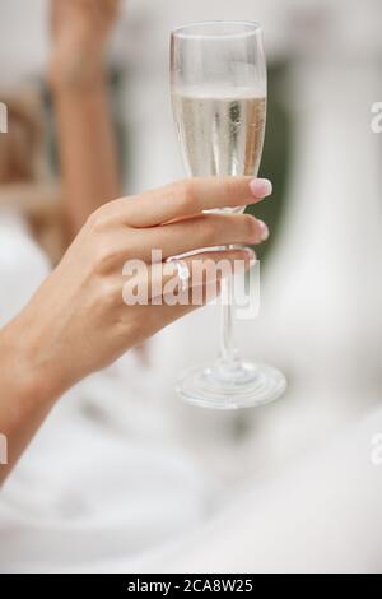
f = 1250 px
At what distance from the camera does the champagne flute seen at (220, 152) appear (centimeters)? 69.7 centimeters.
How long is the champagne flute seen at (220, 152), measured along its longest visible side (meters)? 0.215 meters.
